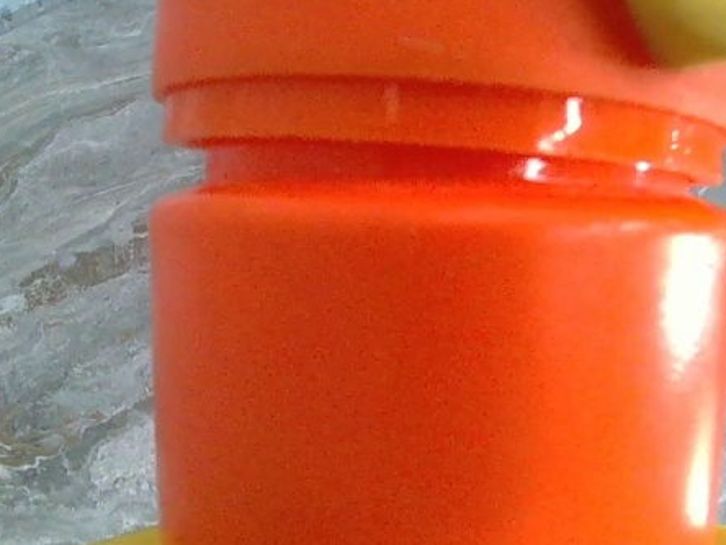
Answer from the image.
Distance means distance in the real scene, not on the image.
The point at (49,13) and the point at (48,244) are 0.244m apart.
The estimated depth of the point at (82,373) from the camera is 0.347m.
Straight-line distance, the point at (82,373) to the point at (36,213): 0.121m.
The distance from the camera to the point at (391,310) is 0.045m.
The camera depth at the point at (49,13) is 0.538m.
The distance separating the point at (201,532) and the point at (391,310) is roughly 0.026m.
